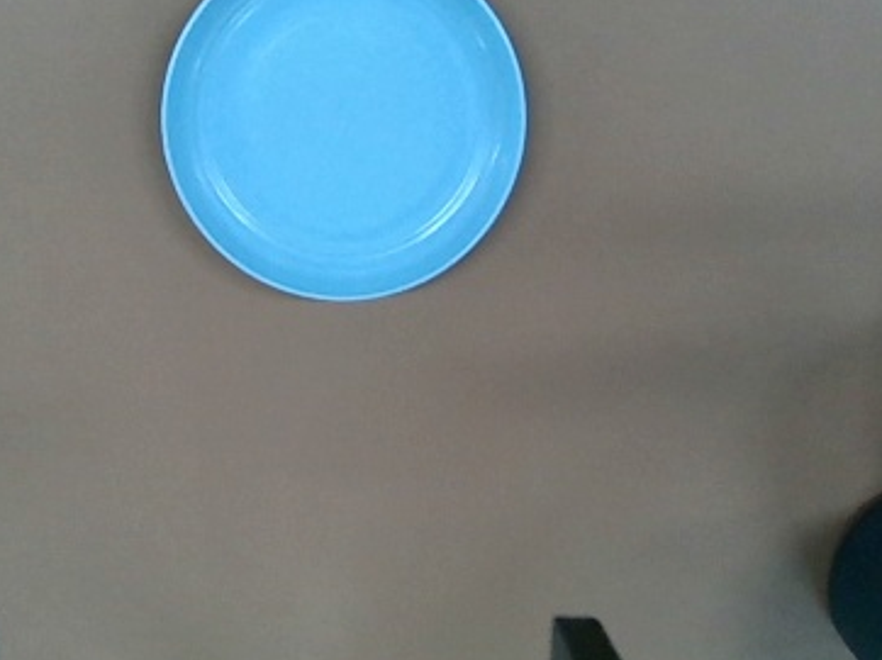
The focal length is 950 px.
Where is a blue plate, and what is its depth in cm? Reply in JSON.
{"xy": [342, 110], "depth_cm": 52.8}
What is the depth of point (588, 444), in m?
0.593
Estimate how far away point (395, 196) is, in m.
0.542
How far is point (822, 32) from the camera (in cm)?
52.0
